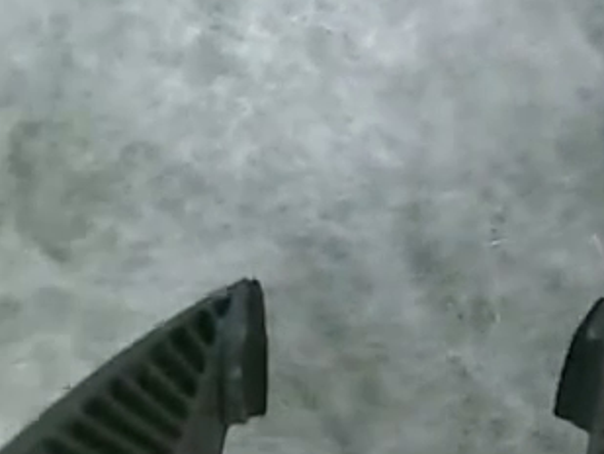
Operator: Checking: how far is the spot at (14, 0) from my camera right now?
Robot: Somewhere near 0.129 meters.
Operator: what depth is the spot at (475, 398) at
Robot: Somewhere near 0.141 meters.
Operator: Measure the spot at (14, 0) to the spot at (214, 96), straight line.
Robot: About 0.032 meters, straight-line.
Operator: Tell me how far into the scene the spot at (405, 382) sits, measured from the camera.
Robot: Roughly 0.140 meters from the viewpoint.
